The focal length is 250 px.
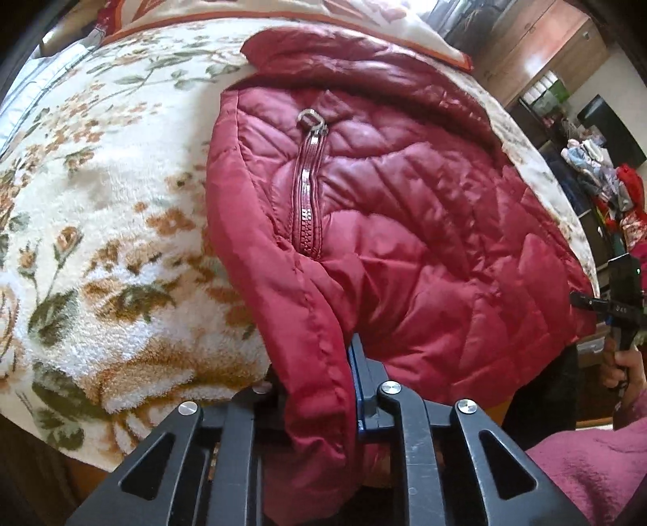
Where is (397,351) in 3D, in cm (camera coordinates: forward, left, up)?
(14.0, -4.3, -4.5)

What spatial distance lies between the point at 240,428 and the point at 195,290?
95 mm

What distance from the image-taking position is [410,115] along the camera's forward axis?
0.24 metres

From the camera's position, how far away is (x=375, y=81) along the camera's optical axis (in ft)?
0.72

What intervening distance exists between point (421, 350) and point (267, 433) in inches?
4.12

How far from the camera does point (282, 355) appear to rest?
0.08 meters

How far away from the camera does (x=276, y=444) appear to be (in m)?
0.07

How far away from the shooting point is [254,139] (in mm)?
155

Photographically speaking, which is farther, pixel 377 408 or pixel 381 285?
pixel 381 285

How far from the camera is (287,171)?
15.5cm

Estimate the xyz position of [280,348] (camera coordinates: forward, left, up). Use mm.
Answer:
(84, 15, -25)

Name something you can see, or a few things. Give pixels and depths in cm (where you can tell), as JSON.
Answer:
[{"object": "quilted dark-red puffer jacket", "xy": [404, 211], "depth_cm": 17.4}, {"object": "floral blanket", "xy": [101, 194]}, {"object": "pocket zipper", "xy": [307, 194], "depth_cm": 15.0}]

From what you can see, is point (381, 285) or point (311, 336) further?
point (381, 285)

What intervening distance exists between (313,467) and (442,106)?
1.229 ft

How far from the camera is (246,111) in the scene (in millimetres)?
169

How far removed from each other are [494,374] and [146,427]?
0.767ft

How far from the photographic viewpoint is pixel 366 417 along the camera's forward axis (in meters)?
0.07

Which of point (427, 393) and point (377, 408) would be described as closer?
point (377, 408)
